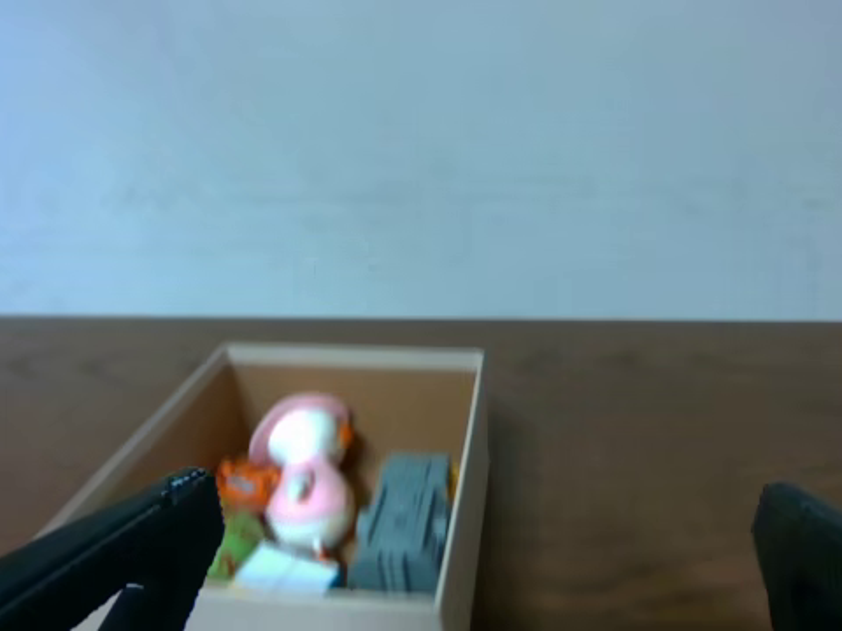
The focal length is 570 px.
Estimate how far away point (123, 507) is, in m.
0.079
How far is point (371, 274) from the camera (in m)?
0.603
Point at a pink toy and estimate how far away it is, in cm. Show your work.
Location: (302, 437)
Endpoints: (299, 395), (303, 547)
Apparent span = sqrt((303 - 299)^2 + (547 - 395)^2) = 152 px
True span: about 10.1 cm
Depth = focal length * true span / apparent span = 570 * 10.1 / 152 = 37.9 cm
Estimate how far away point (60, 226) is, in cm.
61.8
